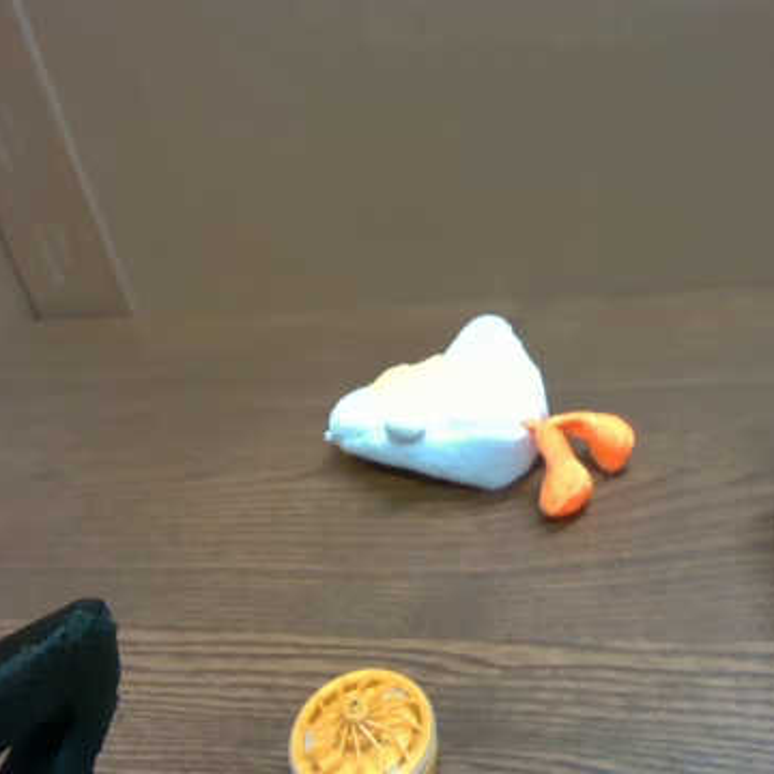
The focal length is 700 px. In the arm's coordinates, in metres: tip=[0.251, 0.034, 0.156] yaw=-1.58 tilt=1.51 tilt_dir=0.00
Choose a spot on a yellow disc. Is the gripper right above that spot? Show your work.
Yellow disc: at (366, 721)
Spot straight below the gripper: below the image
Gap right in the image ≈ -0.046 m
Gap up in the image ≈ 0.090 m
Image right, in the arm's axes = (cos(yaw), sin(yaw)) = (cos(-1.58), sin(-1.58)) = (-0.009, -1.000)
Image up, in the arm's axes = (-sin(yaw), cos(yaw)) = (1.000, -0.009)
Move = gap right * image right + gap up * image up = -0.046 * (-0.009, -1.000) + 0.090 * (1.000, -0.009) = (0.090, 0.045) m
Target = tip + move = (0.251, 0.034) + (0.090, 0.045) = (0.341, 0.079) m
Length of the move = sqrt(0.090^2 + 0.045^2) = 0.101 m
Lined up (within 0.02 m)? 0.101 >= 0.02, so no
